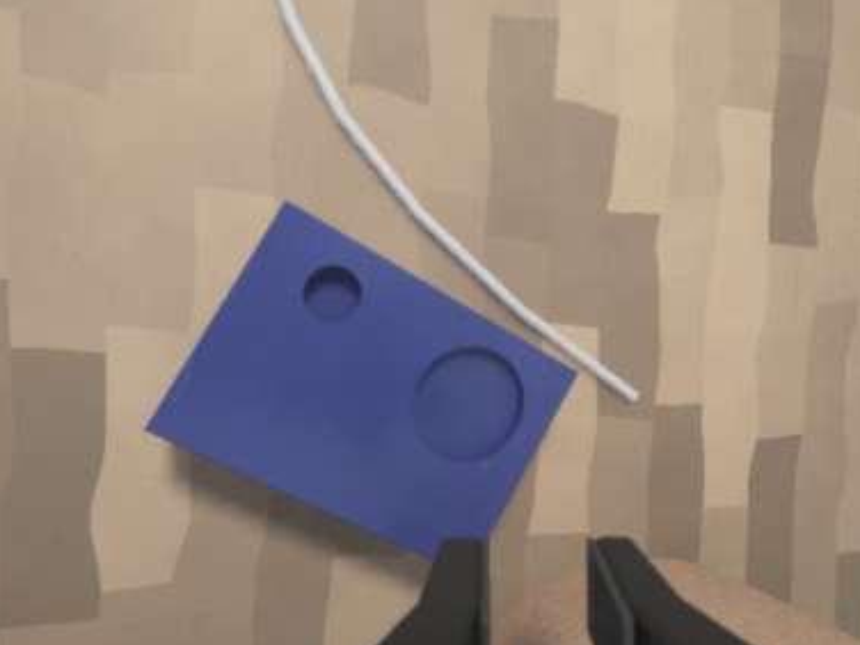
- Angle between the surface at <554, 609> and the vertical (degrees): 9
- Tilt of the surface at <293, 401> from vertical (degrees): 90
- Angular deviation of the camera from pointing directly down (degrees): 15
